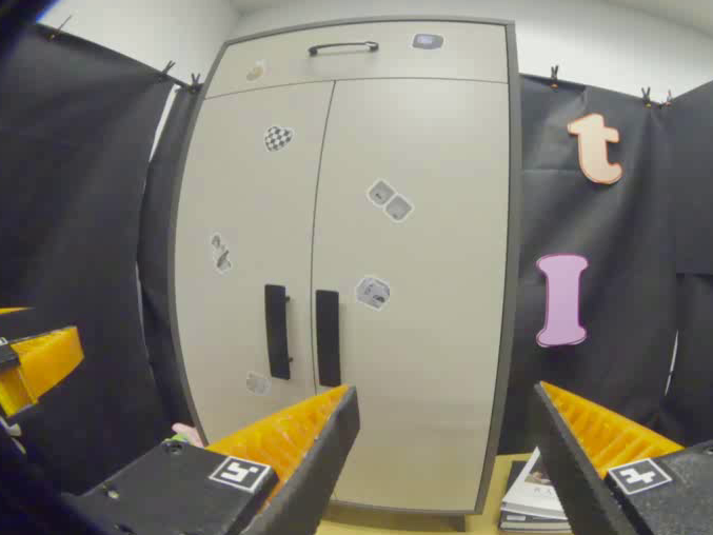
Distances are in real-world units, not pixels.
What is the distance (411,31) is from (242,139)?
333mm

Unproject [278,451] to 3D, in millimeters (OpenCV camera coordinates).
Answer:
(-31, 70, 99)

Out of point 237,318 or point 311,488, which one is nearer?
point 311,488

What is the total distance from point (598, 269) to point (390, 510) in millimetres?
921

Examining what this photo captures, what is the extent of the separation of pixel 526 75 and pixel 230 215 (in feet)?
3.645

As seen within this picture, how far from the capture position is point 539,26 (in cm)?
88.5

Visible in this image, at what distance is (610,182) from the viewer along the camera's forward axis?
2.690 ft

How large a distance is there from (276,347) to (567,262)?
837 millimetres

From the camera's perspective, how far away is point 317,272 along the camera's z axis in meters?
0.450

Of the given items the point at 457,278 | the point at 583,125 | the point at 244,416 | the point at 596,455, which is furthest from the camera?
the point at 583,125

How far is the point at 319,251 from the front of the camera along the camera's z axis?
44.8cm

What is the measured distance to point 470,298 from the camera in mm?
400

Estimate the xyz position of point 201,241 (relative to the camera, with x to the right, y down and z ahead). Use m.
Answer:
(-0.244, -0.043, 0.488)

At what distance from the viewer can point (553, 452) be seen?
0.303 ft

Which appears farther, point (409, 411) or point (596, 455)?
point (409, 411)

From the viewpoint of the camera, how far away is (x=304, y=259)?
17.86 inches

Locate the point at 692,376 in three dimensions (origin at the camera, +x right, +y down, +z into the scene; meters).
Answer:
(1.021, 0.421, 0.612)

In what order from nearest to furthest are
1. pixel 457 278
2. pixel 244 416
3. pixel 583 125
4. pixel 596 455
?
1. pixel 596 455
2. pixel 457 278
3. pixel 244 416
4. pixel 583 125

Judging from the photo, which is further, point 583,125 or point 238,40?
point 583,125

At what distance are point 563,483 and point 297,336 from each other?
415 mm

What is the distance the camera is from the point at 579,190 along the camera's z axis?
851 millimetres

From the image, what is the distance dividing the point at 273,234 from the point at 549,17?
1.488m

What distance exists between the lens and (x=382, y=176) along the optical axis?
0.425 metres
